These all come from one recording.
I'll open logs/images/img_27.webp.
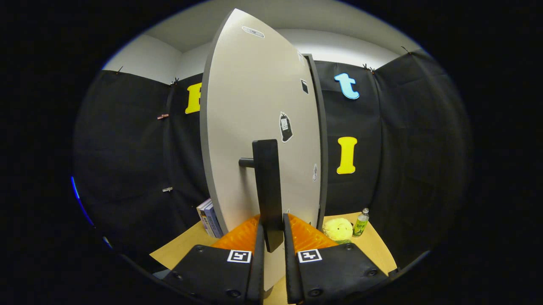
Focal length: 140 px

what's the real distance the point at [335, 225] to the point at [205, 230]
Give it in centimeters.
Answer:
77.5 cm
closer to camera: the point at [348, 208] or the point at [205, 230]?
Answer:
the point at [205, 230]
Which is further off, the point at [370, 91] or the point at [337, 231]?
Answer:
the point at [370, 91]
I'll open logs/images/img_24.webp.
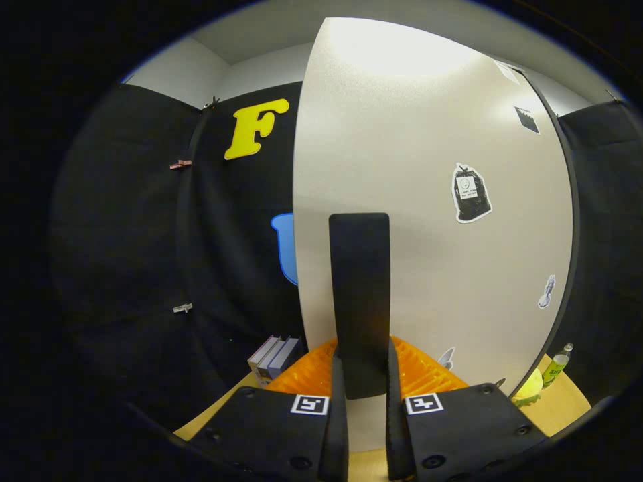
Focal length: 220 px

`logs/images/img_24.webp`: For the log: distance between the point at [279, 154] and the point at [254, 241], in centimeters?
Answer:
37.2 cm
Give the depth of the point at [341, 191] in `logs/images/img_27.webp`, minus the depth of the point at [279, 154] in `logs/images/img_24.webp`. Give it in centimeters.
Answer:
25.5 cm
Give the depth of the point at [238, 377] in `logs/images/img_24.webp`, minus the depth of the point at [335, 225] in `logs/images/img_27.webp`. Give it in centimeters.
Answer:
20.9 cm
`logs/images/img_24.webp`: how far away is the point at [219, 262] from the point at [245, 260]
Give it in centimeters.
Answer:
12.4 cm
